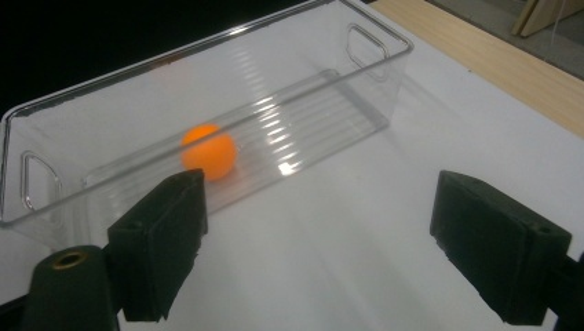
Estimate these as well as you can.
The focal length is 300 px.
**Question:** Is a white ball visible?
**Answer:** No

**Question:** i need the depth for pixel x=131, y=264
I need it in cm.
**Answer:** 6.3 cm

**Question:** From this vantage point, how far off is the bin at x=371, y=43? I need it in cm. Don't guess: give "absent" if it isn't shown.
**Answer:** 23.8 cm

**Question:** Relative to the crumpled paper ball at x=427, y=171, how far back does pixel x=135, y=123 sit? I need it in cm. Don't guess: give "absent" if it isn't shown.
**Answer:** absent

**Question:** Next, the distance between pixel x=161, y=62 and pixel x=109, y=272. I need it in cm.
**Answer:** 19.0 cm

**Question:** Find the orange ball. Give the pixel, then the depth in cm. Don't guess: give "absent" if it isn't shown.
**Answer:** x=210, y=152, 17.7 cm

